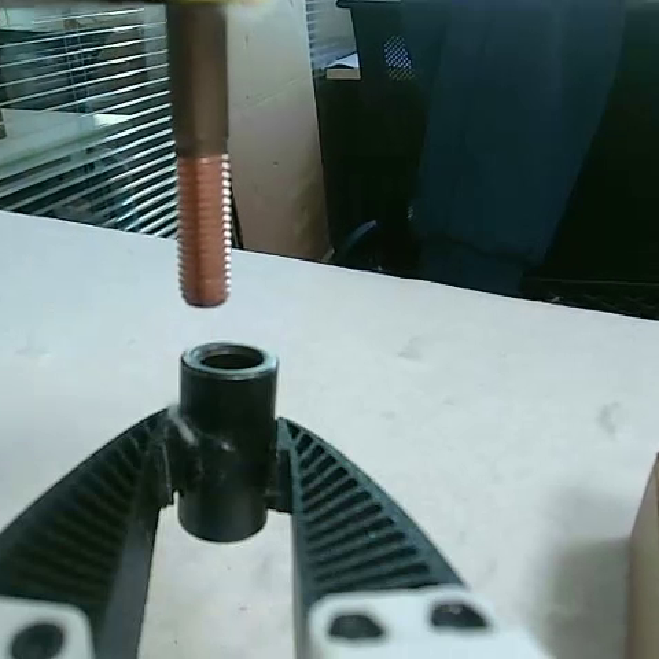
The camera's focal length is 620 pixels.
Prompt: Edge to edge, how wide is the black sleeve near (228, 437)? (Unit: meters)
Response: 0.024 m wide.

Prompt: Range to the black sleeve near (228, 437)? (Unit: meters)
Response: Around 0.129 m.

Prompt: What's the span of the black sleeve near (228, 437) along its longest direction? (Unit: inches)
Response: I make the black sleeve near (228, 437) about 1.7 in.

